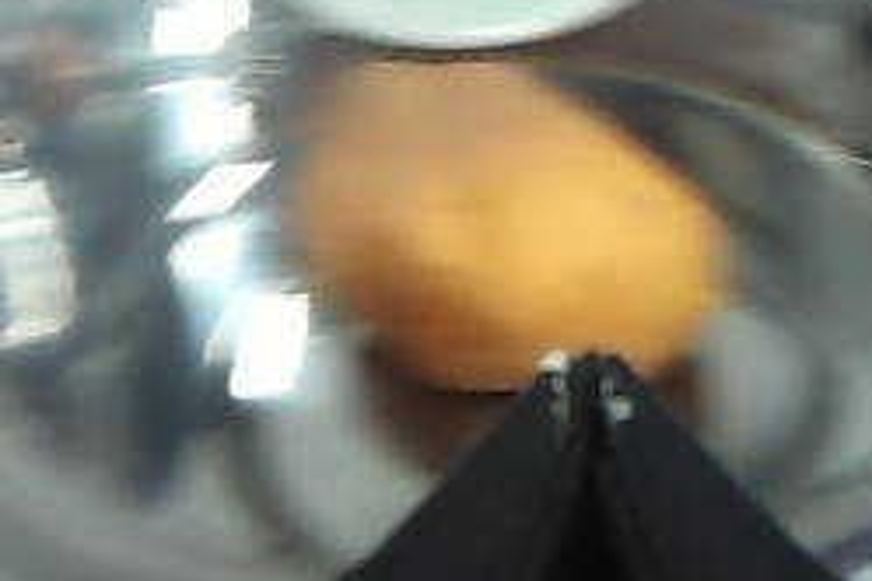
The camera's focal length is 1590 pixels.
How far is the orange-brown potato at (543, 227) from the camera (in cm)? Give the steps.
Real span ≈ 8.4 cm
Opposite edges: (298, 219), (722, 233)
Span in pixels = sqrt((722 - 298)^2 + (233 - 219)^2) = 424 px
Distance = focal length * real span / span in pixels = 1590 * 8.4 / 424 = 31.5 cm
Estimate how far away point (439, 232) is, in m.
0.29
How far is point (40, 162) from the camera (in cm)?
31.3
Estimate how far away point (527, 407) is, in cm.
11.8
